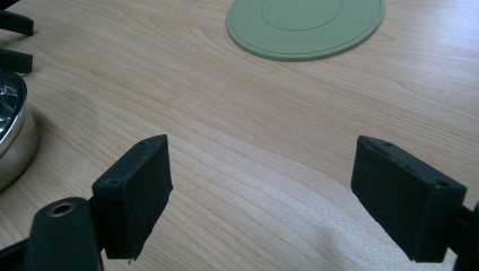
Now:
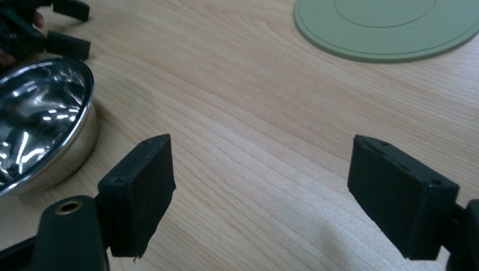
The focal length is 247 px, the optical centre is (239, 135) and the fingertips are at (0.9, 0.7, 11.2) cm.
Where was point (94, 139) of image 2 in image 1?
[34, 149]
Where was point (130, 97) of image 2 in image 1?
[72, 106]
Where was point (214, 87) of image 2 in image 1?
[151, 92]
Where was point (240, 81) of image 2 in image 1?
[175, 85]
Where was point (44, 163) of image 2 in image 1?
out of view
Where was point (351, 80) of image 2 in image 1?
[272, 78]
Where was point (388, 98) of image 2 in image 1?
[301, 92]
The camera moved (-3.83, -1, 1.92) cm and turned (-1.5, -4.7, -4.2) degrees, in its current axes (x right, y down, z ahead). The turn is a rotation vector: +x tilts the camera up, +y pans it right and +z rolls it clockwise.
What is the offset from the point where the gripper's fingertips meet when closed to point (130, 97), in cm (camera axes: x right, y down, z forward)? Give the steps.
Same point in image 1: (72, 106)
Lens distortion: small
Corrected for the turn = (72, 106) rotated by (1.5, 4.7, 4.2) degrees = (102, 90)
Disparity in x = 102 − 130 = -28 px
Pixels from centre = 102 − 239 = -137 px
Depth = (focal length × move right − pixels from centre × move ahead) / disparity = (247 × (-3.83) − (-137) × 1.92) / (-28) = (-946.01 − (-263.04)) / (-28) = -682.97 / (-28) = 24.4 cm
Right of the camera = (x − centre x) × depth / focal length = (130 − 239) × 24.4 / 247 = -10.8 cm
Down from the camera = (y − centre y) × depth / focal length = (97 − 135) × 24.4 / 247 = -3.8 cm
From the fingertips = (right, down, depth) − fingertips = (-10.8, -3.8, 24.4) − (0.9, 0.7, 11.2) = (-11.7, -4.5, 13.2) cm
Would the fingertips close on that exact spot? no
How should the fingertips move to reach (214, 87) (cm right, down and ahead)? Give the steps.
Same point in image 1: (151, 92)
Lens distortion: small
Corrected for the turn = (151, 92) rotated by (1.5, 4.7, 4.2) degrees = (176, 81)
Disparity in x = 176 − 214 = -38 px
Pixels from centre = 176 − 239 = -63 px
Depth = (focal length × move right − pixels from centre × move ahead) / disparity = (247 × (-3.83) − (-63) × 1.92) / (-38) = (-946.01 − (-120.96)) / (-38) = -825.05 / (-38) = 21.7 cm
Right of the camera = (x − centre x) × depth / focal length = (214 − 239) × 21.7 / 247 = -2.2 cm
Down from the camera = (y − centre y) × depth / focal length = (87 − 135) × 21.7 / 247 = -4.2 cm
From the fingertips = (right, down, depth) − fingertips = (-2.2, -4.2, 21.7) − (0.9, 0.7, 11.2) = (-3.1, -4.9, 10.5) cm
Would the fingertips close on that exact spot? no
